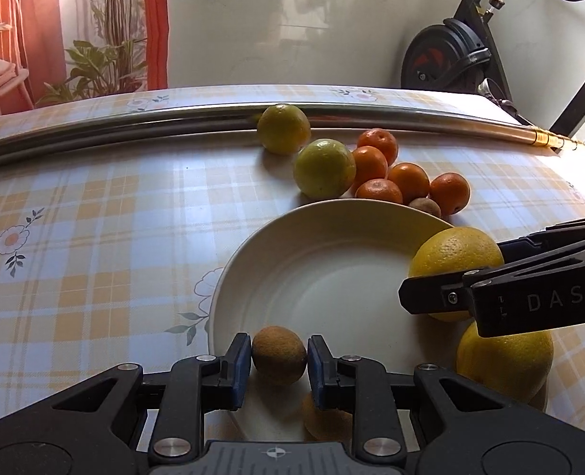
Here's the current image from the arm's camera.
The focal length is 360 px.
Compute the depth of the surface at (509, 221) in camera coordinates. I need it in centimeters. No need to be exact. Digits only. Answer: 30
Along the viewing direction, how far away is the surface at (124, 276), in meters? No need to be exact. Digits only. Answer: 0.21
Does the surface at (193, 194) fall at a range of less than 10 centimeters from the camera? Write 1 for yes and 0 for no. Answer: 0
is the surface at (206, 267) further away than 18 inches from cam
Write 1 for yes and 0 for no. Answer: 0
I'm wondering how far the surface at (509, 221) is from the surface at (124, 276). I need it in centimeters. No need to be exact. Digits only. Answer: 34
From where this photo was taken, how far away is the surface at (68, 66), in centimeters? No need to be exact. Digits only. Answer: 73
